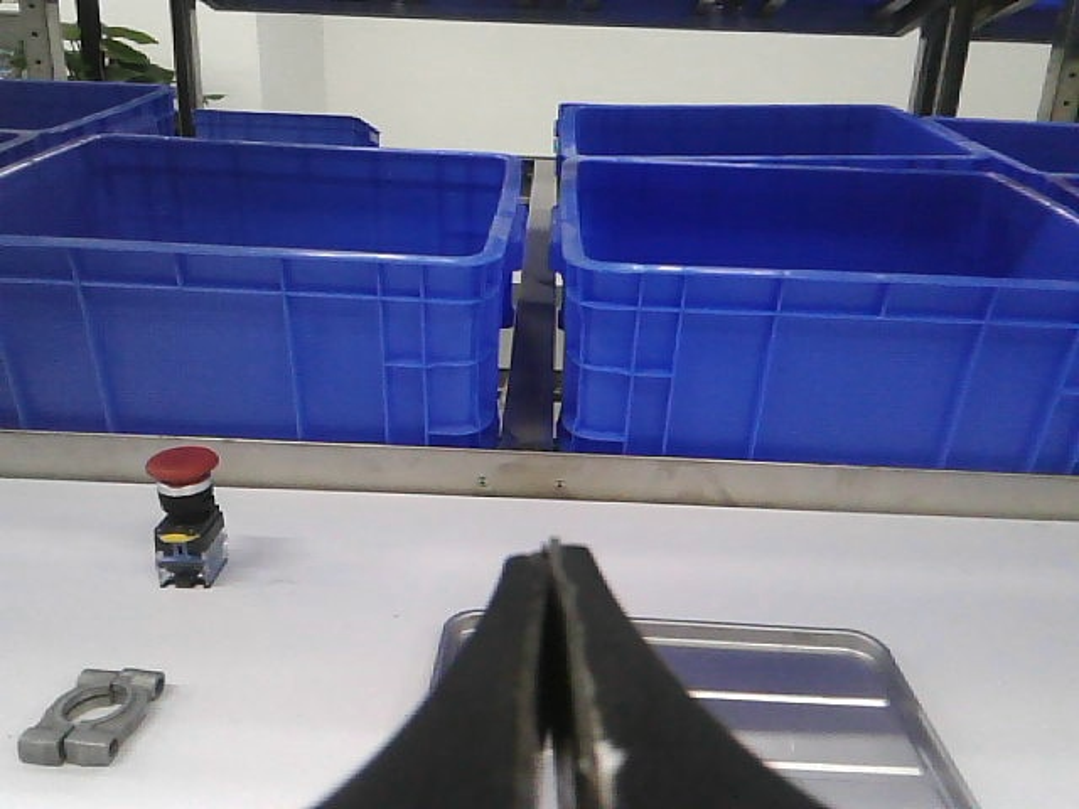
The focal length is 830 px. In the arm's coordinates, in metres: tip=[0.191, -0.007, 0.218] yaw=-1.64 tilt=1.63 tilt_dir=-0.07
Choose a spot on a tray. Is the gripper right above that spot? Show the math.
Tray: at (810, 666)
Spot straight below the gripper: below the picture
Offset right in the picture: about 0.139 m
Offset up in the picture: about 0.268 m
Picture right, in the arm's axes = (cos(yaw), sin(yaw)) = (cos(-1.64), sin(-1.64)) = (-0.069, -0.998)
Picture up, in the arm's axes = (-sin(yaw), cos(yaw)) = (0.998, -0.069)
Move = offset right * picture right + offset up * picture up = 0.139 * (-0.069, -0.998) + 0.268 * (0.998, -0.069) = (0.258, -0.157) m
Goal = tip + move = (0.191, -0.007) + (0.258, -0.157) = (0.449, -0.164) m
Length of the move = sqrt(0.258^2 + (-0.157)^2) = 0.302 m
Lined up (within 0.02 m)? 0.302 >= 0.02, so no
